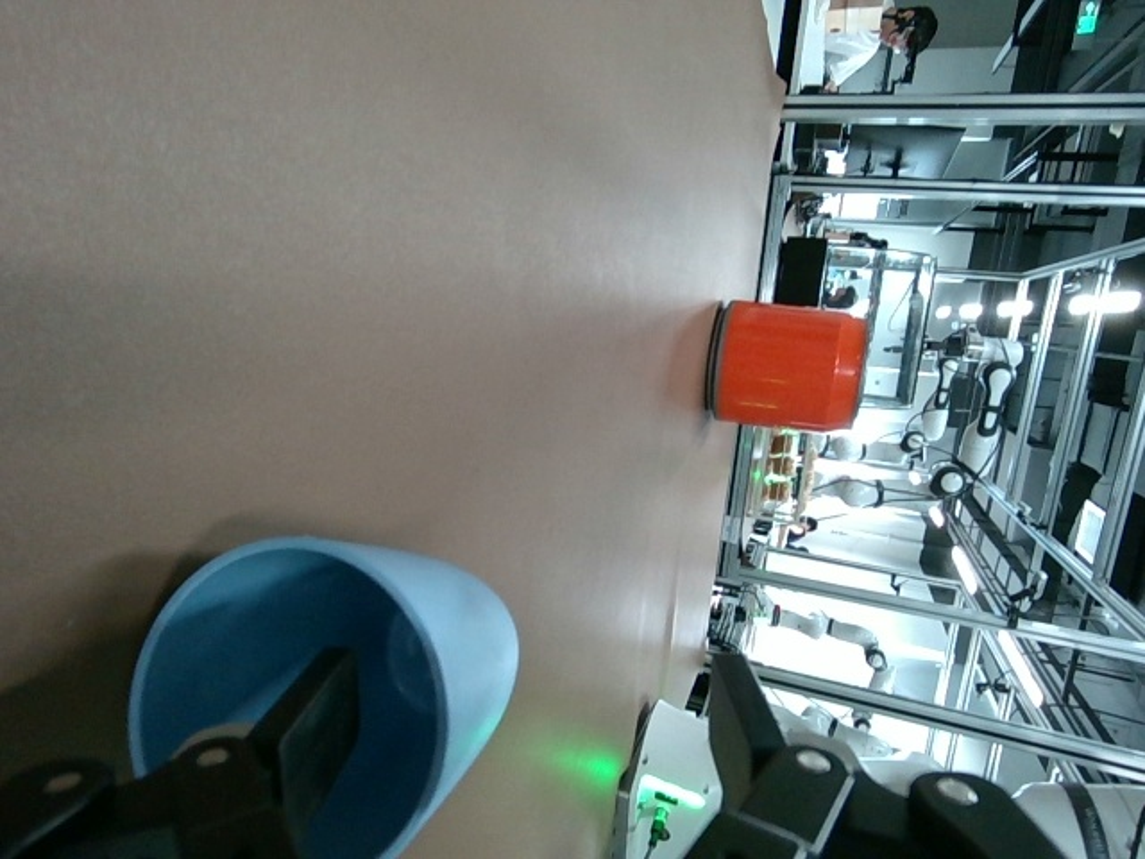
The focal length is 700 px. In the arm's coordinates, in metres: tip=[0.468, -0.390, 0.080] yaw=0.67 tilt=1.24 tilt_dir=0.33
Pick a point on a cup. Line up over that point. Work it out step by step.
Cup: at (432, 625)
Where the gripper would land: (476, 684)
Gap right in the image ≈ -0.009 m
Gap up in the image ≈ 0.024 m
Image right, in the arm's axes = (cos(yaw), sin(yaw)) = (cos(0.67), sin(0.67)) = (0.784, 0.621)
Image up, in the arm's axes = (-sin(yaw), cos(yaw)) = (-0.621, 0.784)
Move = gap right · image right + gap up · image up = -0.009 · (0.784, 0.621) + 0.024 · (-0.621, 0.784) = (-0.022, 0.013) m
Target = tip + move = (0.468, -0.390) + (-0.022, 0.013) = (0.446, -0.377) m
Length of the move = √((-0.022)² + 0.013²) = 0.026 m
Lined up already (within 0.02 m)? 0.026 ≥ 0.02, so no
